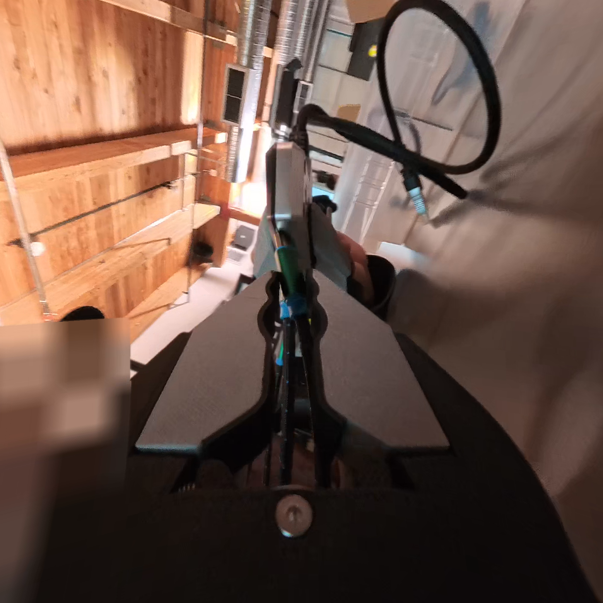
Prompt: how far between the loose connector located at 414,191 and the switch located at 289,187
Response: Approx. 15.5 centimeters

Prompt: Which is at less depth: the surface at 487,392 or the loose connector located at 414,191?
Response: The surface at 487,392

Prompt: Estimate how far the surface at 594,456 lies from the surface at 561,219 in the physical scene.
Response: Approx. 9.1 centimeters

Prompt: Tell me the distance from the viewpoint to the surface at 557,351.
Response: Approx. 10.8 centimeters

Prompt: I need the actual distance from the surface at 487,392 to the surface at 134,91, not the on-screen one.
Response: Approx. 441.0 centimeters

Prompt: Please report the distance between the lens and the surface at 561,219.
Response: Approx. 12.9 centimeters

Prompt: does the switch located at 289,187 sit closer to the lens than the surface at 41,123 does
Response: Yep

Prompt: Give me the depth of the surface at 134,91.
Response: Approx. 335.2 centimeters

